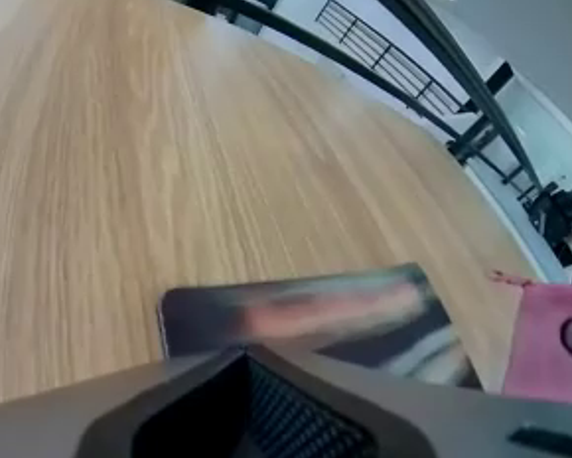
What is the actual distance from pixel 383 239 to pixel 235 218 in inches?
5.87

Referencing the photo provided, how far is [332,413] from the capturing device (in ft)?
0.230

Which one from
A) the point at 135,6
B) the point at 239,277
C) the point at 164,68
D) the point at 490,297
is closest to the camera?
the point at 239,277

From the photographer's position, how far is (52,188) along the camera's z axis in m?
0.105

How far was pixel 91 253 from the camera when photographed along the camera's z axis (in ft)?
0.341

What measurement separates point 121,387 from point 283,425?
0.050 meters

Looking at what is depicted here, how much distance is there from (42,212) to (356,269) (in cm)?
19.0

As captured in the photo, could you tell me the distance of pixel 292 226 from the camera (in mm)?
195

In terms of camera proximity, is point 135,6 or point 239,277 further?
point 135,6

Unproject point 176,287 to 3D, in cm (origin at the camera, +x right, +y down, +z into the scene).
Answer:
(-4.6, 2.6, 12.0)

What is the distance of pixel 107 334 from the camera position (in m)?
0.093

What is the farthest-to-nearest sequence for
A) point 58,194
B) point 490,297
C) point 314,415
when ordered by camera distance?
1. point 490,297
2. point 58,194
3. point 314,415

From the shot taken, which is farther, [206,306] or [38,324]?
[206,306]

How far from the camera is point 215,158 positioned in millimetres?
187

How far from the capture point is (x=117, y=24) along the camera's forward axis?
21.6 centimetres

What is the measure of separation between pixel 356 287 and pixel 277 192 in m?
0.083

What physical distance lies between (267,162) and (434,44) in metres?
0.844

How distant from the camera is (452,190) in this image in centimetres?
57.1

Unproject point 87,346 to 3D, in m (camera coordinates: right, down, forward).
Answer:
(-0.067, 0.043, 0.086)

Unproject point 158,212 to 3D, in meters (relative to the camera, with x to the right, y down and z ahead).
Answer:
(-0.062, -0.008, 0.136)

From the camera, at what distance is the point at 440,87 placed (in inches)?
201.60

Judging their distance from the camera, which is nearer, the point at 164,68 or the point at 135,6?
the point at 164,68

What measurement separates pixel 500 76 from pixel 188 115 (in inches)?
256.02
